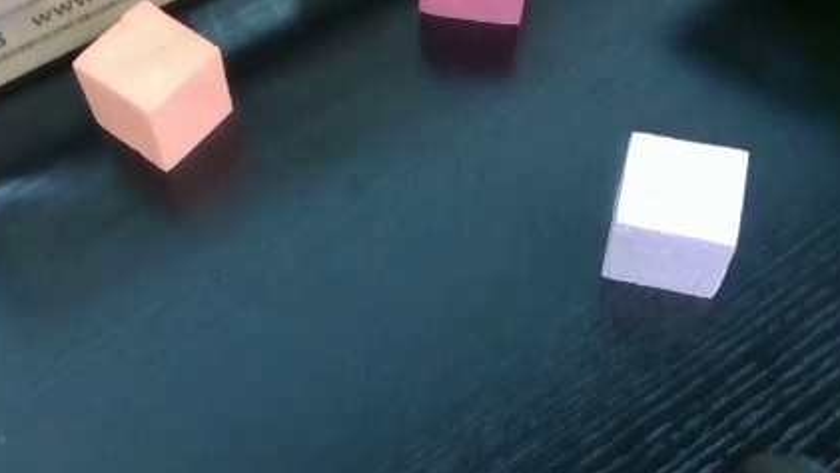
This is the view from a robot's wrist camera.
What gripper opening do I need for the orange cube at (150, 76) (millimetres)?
About 50 mm
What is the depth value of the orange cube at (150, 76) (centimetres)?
About 41.1 cm
